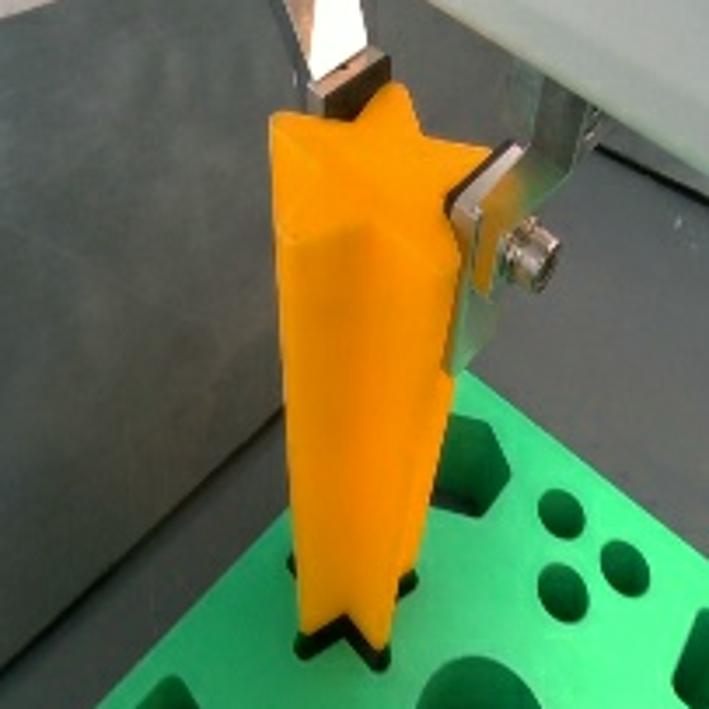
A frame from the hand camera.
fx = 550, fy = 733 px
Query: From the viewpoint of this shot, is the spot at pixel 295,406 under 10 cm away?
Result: No.
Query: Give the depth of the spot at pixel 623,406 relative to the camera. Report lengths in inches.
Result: About 14.0 in.
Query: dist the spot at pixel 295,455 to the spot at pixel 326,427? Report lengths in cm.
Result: About 1.3 cm.
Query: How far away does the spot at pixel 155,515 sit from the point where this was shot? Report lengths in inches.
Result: About 11.7 in.
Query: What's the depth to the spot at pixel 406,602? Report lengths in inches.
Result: About 8.8 in.
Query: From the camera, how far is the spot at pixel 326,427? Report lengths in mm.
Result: About 145 mm.
